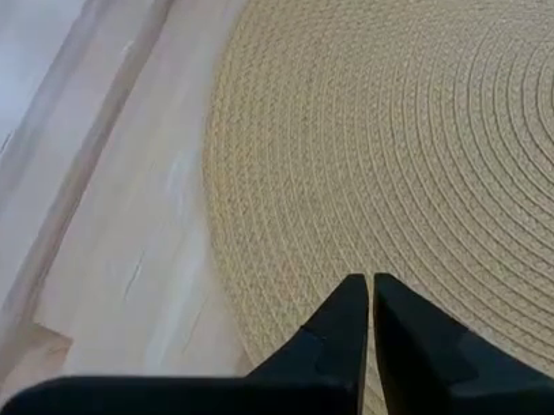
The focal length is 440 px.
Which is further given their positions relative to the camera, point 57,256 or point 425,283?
point 57,256

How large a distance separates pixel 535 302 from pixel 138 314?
0.16 meters

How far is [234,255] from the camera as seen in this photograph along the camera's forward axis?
18.9 centimetres

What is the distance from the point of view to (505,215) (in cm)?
16.6

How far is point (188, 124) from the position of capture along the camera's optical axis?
22.3 cm

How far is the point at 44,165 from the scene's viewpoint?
0.24 metres

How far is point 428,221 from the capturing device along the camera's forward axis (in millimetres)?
174

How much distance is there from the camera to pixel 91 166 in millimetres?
229

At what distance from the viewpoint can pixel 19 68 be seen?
10.67 inches

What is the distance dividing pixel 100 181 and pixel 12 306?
0.07 metres

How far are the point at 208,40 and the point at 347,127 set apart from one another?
9.3 cm

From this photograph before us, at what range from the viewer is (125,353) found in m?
0.19

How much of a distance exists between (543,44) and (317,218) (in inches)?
4.96

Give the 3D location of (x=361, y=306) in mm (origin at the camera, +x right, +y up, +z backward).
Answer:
(17, -20, -85)

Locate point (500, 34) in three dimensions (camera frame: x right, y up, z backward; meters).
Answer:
(0.101, 0.078, -0.191)

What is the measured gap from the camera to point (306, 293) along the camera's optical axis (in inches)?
6.83

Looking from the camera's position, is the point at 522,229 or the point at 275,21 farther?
the point at 275,21

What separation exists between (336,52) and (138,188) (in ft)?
0.38

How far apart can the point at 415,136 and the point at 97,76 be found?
173mm

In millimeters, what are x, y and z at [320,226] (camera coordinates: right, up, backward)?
(19, -8, -185)

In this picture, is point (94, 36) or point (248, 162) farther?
point (94, 36)
